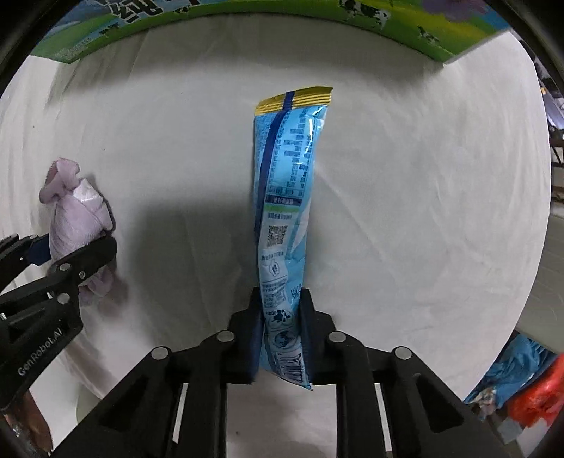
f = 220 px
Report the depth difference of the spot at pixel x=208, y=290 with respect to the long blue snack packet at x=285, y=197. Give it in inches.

Roughly 1.0 in

